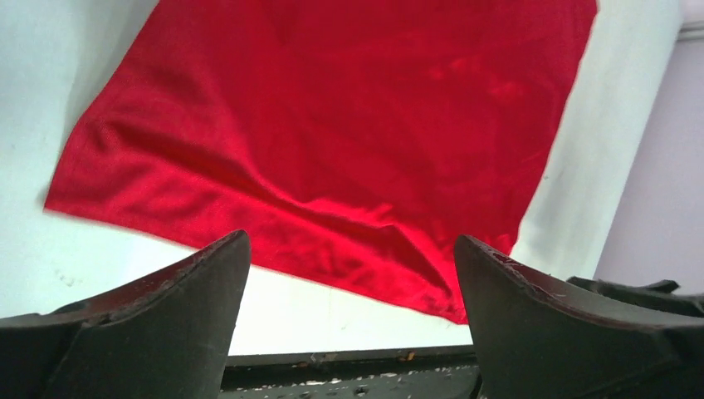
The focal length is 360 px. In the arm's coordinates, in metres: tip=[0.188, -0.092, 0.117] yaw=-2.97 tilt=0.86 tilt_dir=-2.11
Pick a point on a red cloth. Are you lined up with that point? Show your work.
Red cloth: pixel (333, 125)
Where the gripper would land if lowered vertically: (248, 192)
Error right in the picture ≈ 0.068 m
Error up in the picture ≈ 0.041 m
Picture right, in the arm's axes = (cos(yaw), sin(yaw)) = (cos(-2.97), sin(-2.97)) = (-0.985, -0.171)
Picture up, in the arm's axes = (-sin(yaw), cos(yaw)) = (0.171, -0.985)
Move = error right × picture right + error up × picture up = 0.068 × (-0.985, -0.171) + 0.041 × (0.171, -0.985) = (-0.060, -0.052) m
Goal = tip + move = (0.188, -0.092) + (-0.060, -0.052) = (0.128, -0.144) m
Distance to move = √((-0.060)² + (-0.052)²) = 0.079 m
Lined up (within 0.02 m)? 0.079 ≥ 0.02, so no
